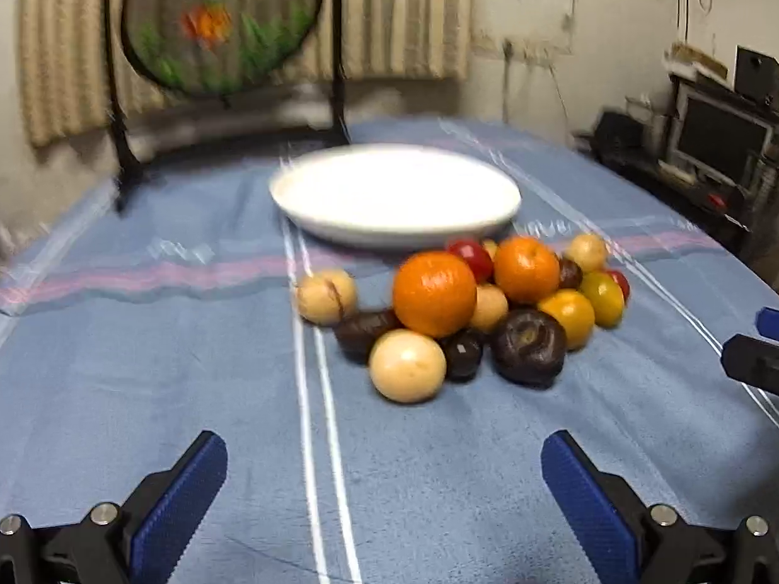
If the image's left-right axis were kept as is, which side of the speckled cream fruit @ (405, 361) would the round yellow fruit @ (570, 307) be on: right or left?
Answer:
right
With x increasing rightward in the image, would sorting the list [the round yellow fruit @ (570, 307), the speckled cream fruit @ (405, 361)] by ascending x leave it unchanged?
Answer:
no
